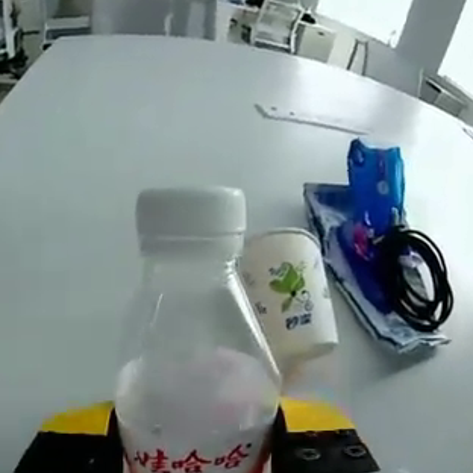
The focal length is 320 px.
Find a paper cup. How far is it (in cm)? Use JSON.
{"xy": [291, 294], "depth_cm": 19.3}
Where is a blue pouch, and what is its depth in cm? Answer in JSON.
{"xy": [347, 240], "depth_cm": 29.1}
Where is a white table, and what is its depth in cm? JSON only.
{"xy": [143, 131], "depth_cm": 38.9}
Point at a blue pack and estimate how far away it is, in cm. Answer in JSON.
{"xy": [375, 173], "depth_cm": 29.4}
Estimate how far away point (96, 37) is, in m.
0.759
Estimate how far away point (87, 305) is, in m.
0.223
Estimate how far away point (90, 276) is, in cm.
23.9
